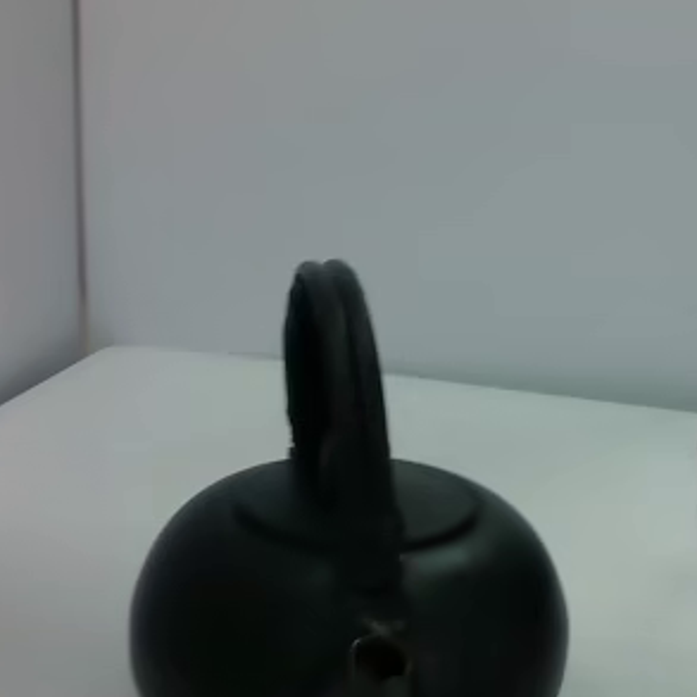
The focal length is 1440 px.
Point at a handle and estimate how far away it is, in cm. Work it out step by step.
Pixel: (336, 410)
Opposite edges: (315, 261), (359, 589)
Size in pixels = √((359 - 315)² + (589 - 261)²) = 331 px
Physical size ≈ 8.9 cm
Distance = focal length × physical size / size in pixels = 1440 × 8.9 / 331 = 38.7 cm
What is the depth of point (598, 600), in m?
0.580
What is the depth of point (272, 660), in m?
0.392
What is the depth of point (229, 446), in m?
0.728
